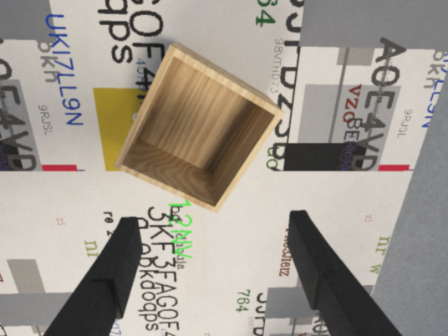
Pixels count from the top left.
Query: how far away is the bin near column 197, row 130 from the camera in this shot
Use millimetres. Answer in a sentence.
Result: From the viewpoint of this photo, the bin near column 197, row 130 is 289 millimetres away.
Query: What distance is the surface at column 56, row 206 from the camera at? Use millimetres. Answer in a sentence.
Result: The surface at column 56, row 206 lies at roughly 319 millimetres from the camera.
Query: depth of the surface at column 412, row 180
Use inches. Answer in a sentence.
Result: Measured from the camera, the surface at column 412, row 180 is 54.7 inches away.
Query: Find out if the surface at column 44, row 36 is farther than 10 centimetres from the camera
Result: yep
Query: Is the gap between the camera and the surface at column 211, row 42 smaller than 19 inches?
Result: yep
